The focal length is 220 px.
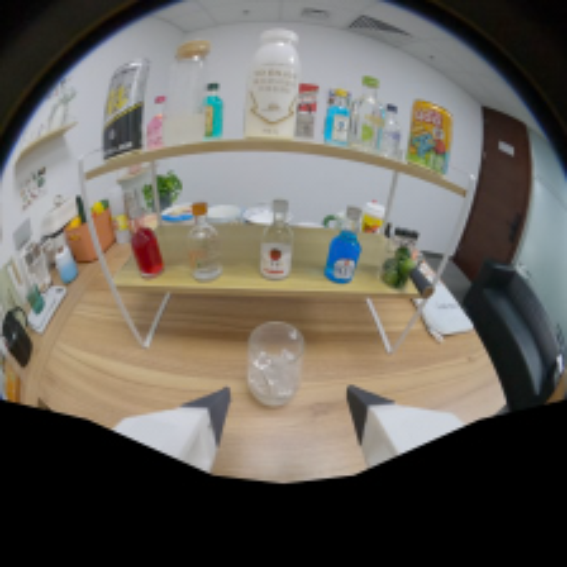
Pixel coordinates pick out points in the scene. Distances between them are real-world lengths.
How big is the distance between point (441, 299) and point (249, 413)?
1.847 feet

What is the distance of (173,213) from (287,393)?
0.593 meters

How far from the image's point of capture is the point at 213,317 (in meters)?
0.432

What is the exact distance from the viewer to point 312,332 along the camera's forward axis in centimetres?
42.4

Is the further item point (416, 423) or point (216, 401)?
point (216, 401)

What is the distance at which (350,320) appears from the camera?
1.498 ft

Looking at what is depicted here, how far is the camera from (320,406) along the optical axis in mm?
304

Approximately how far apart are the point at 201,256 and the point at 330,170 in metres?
1.945

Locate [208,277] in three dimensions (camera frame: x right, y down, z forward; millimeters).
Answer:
(-94, -10, 266)

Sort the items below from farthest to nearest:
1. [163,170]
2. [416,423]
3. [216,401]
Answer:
[163,170], [216,401], [416,423]

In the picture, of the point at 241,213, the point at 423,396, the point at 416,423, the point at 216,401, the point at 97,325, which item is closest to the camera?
the point at 416,423

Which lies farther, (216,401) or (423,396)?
(423,396)

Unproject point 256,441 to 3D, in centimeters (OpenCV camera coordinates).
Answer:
(-3.7, 22.0, 25.2)

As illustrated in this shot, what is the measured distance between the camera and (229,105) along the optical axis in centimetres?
137.2

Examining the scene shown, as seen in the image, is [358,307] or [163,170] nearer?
[358,307]

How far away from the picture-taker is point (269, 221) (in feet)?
2.157

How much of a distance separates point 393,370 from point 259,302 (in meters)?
0.312

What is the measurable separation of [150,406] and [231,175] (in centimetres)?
196.6

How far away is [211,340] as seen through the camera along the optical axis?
1.272 feet

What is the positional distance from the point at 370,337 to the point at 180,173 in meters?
2.093

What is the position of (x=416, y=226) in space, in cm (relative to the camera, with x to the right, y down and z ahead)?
(154.5, -68.3, 218.0)

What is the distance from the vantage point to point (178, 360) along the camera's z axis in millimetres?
343

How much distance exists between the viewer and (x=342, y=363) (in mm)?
369
